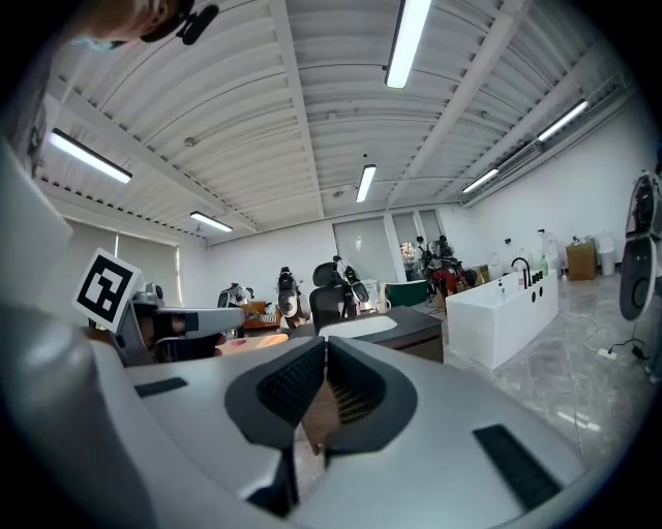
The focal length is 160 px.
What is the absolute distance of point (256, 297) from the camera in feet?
13.555

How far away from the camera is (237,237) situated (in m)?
4.218

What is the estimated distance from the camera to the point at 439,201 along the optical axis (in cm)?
398.4

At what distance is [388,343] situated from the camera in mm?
601

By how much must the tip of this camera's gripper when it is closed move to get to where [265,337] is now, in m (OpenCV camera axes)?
(-0.784, 0.883, 1.654)

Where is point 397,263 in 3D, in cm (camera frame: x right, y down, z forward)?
(195.2, 4.5, 421.5)

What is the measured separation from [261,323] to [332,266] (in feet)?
10.313

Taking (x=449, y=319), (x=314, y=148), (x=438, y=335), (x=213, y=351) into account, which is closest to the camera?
(x=213, y=351)

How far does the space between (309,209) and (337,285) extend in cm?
309.8

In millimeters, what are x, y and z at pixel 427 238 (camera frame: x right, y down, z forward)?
(3032, -746, 4303)

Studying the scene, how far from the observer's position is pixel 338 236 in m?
4.419

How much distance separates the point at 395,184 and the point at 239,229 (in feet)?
14.381

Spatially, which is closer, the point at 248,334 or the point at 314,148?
the point at 314,148

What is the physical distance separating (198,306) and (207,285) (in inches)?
28.25

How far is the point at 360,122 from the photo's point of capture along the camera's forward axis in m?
1.571

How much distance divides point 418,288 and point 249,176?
4.257m

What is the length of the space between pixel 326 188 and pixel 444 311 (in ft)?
10.992

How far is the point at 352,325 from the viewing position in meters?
0.906

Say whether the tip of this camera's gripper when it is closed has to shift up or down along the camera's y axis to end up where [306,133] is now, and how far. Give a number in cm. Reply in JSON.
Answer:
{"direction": "up", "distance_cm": 152.3}

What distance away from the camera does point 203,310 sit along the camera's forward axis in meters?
0.128

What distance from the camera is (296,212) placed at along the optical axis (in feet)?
12.816

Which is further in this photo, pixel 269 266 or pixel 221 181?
pixel 269 266

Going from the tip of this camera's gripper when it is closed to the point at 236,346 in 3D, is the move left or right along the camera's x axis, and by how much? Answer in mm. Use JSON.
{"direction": "left", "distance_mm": 1056}

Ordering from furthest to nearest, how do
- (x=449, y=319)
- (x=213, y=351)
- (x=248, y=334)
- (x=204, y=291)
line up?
(x=204, y=291)
(x=248, y=334)
(x=449, y=319)
(x=213, y=351)

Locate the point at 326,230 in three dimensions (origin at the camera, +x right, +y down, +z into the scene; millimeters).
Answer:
(-72, -887, 4327)

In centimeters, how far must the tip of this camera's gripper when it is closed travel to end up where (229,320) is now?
11.3

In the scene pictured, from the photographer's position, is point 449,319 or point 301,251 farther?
point 301,251
